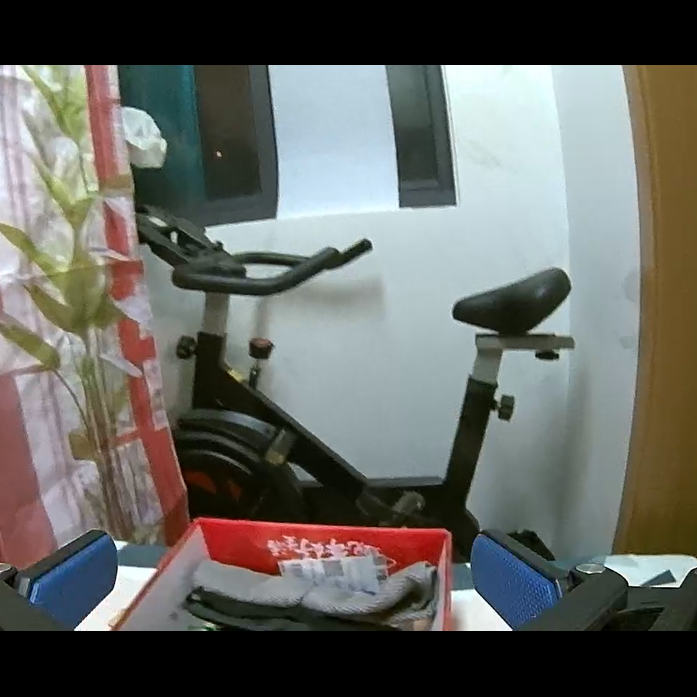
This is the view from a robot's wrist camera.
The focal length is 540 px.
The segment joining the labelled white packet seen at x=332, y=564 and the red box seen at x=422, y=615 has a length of fourteen centimetres.
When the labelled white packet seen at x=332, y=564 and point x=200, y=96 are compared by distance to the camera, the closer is the labelled white packet seen at x=332, y=564.
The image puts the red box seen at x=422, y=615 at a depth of fifty centimetres.
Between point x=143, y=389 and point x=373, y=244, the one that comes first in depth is point x=143, y=389.
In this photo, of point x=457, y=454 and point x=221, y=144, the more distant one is point x=221, y=144.
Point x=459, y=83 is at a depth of one hundred twenty-two centimetres.
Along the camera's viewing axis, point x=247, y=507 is one hundred twenty-one centimetres out.
